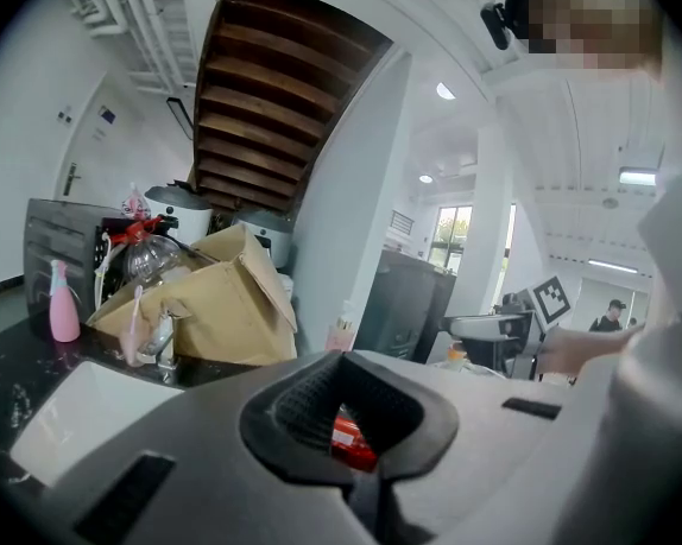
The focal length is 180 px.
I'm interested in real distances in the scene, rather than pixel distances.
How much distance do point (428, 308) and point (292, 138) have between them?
1987 mm

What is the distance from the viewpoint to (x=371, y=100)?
3.633 feet

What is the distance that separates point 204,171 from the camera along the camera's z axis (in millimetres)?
1653

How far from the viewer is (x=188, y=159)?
2.07m

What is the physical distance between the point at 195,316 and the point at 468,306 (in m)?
1.42

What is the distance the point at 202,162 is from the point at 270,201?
968 millimetres

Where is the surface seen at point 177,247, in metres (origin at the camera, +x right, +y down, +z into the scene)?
(-0.669, -0.095, 0.578)

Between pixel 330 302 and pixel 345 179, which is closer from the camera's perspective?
pixel 330 302

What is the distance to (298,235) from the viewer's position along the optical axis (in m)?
2.15

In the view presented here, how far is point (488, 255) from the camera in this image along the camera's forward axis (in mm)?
997

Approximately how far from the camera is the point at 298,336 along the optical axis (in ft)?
4.42

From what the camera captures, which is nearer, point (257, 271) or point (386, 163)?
point (257, 271)

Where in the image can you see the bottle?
(346, 436)

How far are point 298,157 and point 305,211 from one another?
67.1cm

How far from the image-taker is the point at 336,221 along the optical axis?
1167 millimetres

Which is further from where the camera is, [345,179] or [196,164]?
[196,164]

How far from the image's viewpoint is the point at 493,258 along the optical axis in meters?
0.96

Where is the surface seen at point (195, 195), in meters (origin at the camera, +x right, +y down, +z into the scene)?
(-1.069, -0.556, 1.029)
